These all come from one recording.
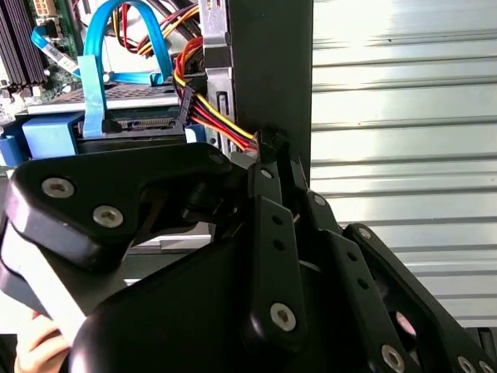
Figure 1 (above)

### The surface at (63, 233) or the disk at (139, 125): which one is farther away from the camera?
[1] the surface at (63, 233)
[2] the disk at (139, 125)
2

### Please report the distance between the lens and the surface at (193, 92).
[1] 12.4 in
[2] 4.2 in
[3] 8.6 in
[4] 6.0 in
4

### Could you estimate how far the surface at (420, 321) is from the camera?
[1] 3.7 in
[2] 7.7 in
1

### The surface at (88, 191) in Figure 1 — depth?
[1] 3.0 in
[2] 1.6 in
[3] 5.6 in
1

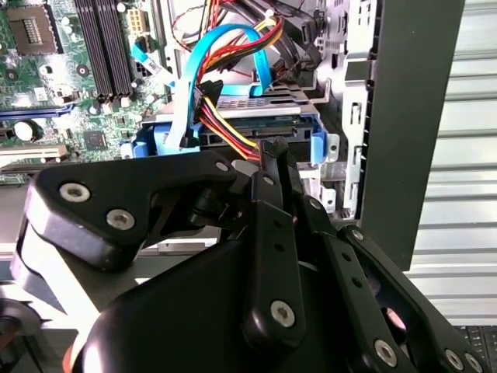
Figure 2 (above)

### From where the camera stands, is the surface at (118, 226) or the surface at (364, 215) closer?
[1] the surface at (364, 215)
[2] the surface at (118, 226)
2

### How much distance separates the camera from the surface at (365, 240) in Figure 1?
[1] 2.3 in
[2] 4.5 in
2

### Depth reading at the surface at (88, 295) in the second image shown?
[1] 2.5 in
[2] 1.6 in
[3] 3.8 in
1

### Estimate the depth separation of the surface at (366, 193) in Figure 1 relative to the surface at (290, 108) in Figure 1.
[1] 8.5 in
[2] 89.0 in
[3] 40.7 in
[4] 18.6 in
1

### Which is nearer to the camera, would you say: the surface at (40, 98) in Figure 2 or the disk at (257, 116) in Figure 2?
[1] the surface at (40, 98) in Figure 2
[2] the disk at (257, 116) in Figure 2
2

